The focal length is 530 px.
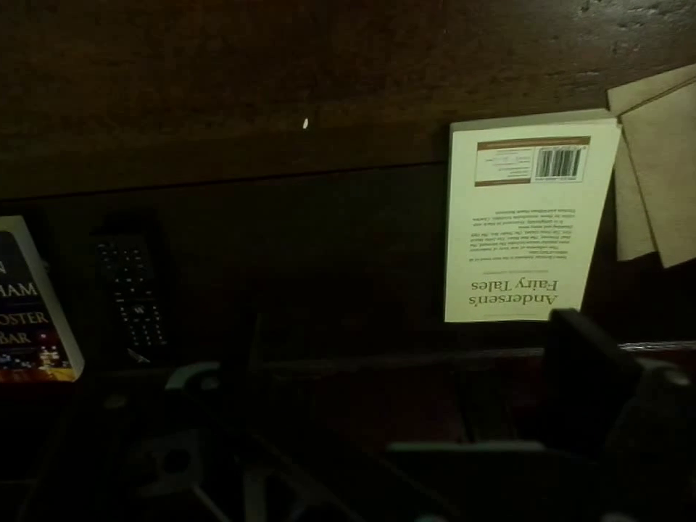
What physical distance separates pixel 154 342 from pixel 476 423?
33.7 centimetres

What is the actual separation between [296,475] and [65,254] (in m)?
0.52

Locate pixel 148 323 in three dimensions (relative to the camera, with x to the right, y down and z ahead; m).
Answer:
(-0.206, 0.065, 0.532)

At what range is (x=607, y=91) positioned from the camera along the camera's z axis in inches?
17.67

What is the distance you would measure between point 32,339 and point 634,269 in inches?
24.17

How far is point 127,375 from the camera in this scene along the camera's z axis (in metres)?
0.60

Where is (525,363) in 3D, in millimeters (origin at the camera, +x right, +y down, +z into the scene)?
(189, 111, 589)

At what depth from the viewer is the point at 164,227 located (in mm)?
506

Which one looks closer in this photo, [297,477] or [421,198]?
[297,477]

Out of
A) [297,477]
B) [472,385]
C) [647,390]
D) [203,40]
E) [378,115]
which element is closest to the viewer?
[297,477]

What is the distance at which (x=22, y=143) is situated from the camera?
0.46 meters

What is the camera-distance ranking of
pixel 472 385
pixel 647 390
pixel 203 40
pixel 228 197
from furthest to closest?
pixel 472 385 → pixel 228 197 → pixel 203 40 → pixel 647 390

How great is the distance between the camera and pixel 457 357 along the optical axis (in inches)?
23.22

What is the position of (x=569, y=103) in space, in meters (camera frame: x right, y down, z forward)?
(0.181, -0.130, 0.453)

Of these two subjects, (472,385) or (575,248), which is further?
(472,385)

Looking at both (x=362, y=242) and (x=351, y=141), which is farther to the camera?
(x=362, y=242)

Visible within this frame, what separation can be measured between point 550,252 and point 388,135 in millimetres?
181

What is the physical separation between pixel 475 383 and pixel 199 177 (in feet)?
1.16

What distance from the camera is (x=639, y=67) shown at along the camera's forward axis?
1.442ft

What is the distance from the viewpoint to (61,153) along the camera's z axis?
46.6 cm

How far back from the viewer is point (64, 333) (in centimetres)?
54.1

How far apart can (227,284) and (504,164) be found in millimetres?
288

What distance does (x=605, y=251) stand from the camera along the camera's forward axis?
527 mm
